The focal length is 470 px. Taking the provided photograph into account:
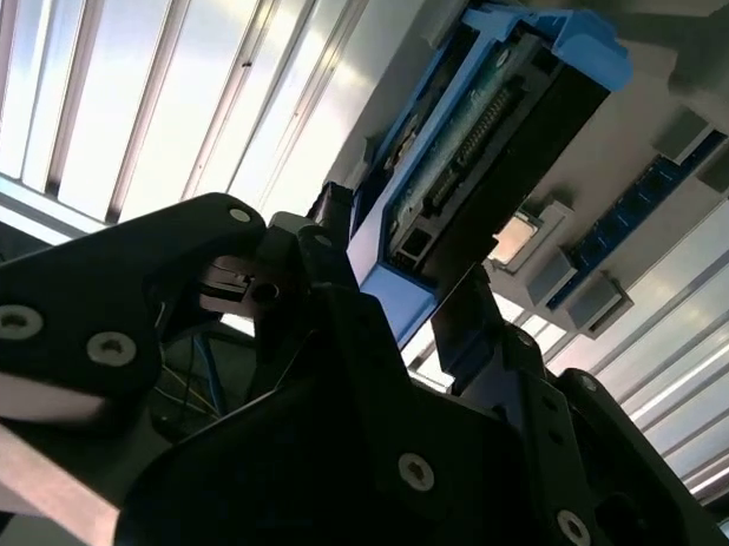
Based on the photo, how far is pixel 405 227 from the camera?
132mm

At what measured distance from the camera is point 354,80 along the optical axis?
0.255 m

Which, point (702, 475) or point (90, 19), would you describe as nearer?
point (90, 19)

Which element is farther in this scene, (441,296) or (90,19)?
(90,19)

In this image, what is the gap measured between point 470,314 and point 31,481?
0.344 feet

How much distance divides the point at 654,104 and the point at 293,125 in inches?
7.80

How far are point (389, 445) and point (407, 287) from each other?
0.070m

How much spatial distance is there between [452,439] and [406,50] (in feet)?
0.711

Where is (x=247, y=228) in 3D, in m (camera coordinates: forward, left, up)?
(0.105, 0.026, 0.010)

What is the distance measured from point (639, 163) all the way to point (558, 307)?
95mm

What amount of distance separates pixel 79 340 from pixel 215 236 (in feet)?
0.122

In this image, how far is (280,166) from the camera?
284 millimetres

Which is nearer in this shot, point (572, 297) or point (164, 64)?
point (164, 64)

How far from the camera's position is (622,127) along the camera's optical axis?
0.832 ft

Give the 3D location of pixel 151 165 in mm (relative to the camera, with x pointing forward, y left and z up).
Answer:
(288, 132, 66)

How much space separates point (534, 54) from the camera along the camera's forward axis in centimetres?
10.5

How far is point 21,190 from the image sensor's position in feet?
0.983

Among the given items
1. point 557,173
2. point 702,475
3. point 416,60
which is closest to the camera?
point 416,60

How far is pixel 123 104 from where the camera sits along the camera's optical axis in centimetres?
26.8

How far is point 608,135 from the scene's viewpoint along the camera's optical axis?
25.6 centimetres

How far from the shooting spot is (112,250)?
82 millimetres

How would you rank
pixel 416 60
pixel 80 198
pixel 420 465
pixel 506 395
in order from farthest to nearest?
pixel 80 198 > pixel 416 60 > pixel 506 395 > pixel 420 465

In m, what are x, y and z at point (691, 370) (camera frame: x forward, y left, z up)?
(0.351, -0.250, -0.075)
